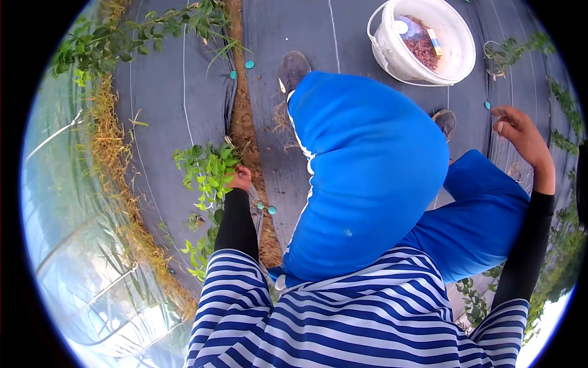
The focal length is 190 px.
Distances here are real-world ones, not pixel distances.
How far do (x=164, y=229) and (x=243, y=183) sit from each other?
27.82 inches

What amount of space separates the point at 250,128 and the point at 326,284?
533 millimetres

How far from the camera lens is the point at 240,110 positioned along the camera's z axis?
22.45 inches

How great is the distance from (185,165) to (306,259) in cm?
41.2

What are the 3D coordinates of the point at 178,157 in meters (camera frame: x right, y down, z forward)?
(-0.355, -0.083, 0.430)

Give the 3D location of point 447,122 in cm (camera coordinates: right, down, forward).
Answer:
(45.6, -21.3, 45.6)

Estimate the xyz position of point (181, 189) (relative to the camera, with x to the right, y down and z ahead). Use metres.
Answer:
(-0.552, 0.007, 0.697)

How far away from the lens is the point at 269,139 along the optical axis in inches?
23.45

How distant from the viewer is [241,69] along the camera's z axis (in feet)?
1.661

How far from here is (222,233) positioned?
1.265ft

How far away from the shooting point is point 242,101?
0.549 m

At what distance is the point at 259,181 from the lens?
682 millimetres

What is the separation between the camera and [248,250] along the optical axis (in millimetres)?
369

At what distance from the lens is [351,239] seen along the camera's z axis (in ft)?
0.614

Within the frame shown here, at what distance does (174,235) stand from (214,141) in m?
0.585

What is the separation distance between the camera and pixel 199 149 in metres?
0.461
